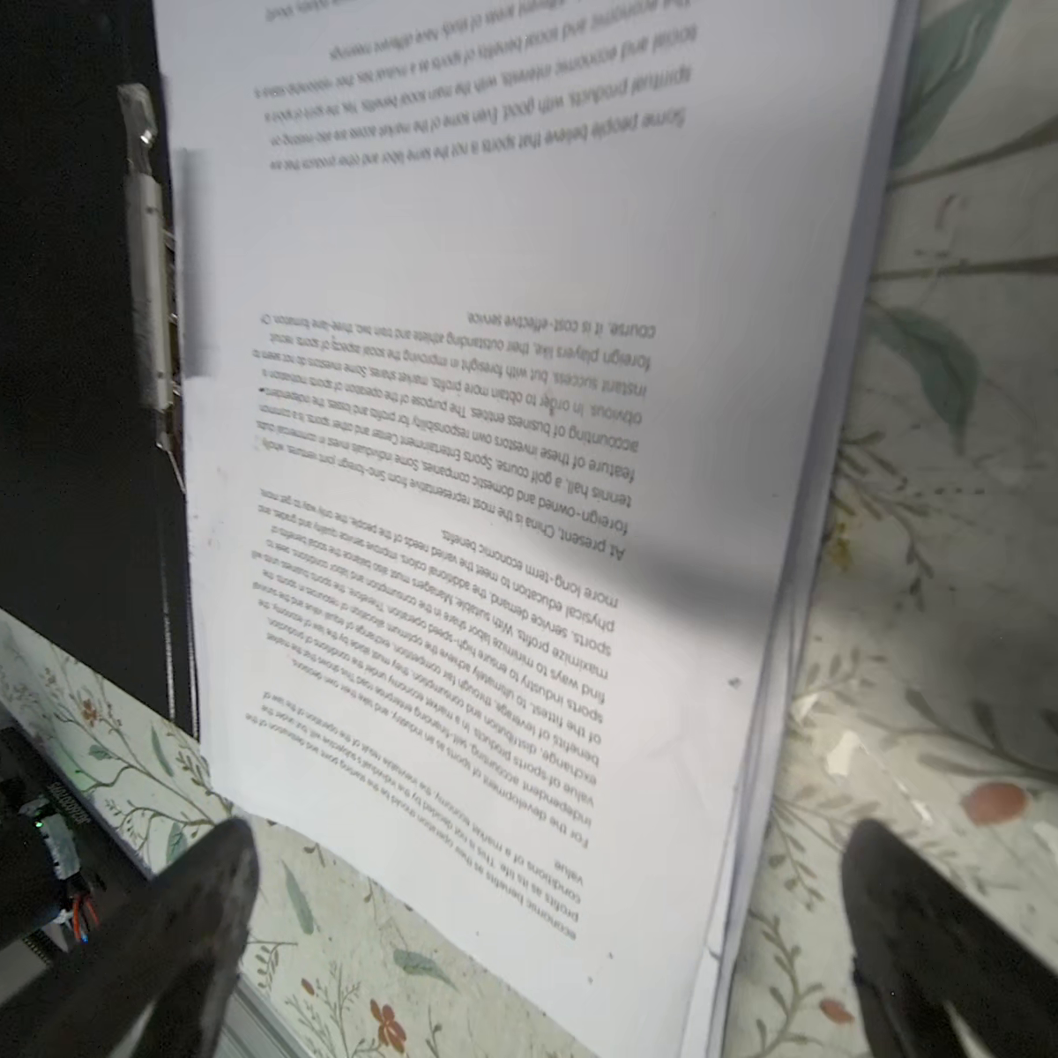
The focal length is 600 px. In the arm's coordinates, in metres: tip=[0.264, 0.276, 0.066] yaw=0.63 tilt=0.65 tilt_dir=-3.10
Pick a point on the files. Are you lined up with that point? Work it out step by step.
Files: at (468, 459)
Spot straight below the gripper: (667, 719)
Gap right in the image ≈ -0.057 m
Gap up in the image ≈ 0.055 m
Image right, in the arm's axes = (cos(yaw), sin(yaw)) = (cos(0.63), sin(0.63)) = (0.808, 0.589)
Image up, in the arm's axes = (-sin(yaw), cos(yaw)) = (-0.589, 0.808)
Move = gap right · image right + gap up · image up = -0.057 · (0.808, 0.589) + 0.055 · (-0.589, 0.808) = (-0.078, 0.011) m
New position = tip + move = (0.264, 0.276) + (-0.078, 0.011) = (0.186, 0.287) m
Distance to move = √((-0.078)² + 0.011²) = 0.079 m
Lined up (within 0.02 m)? 0.079 ≥ 0.02, so no
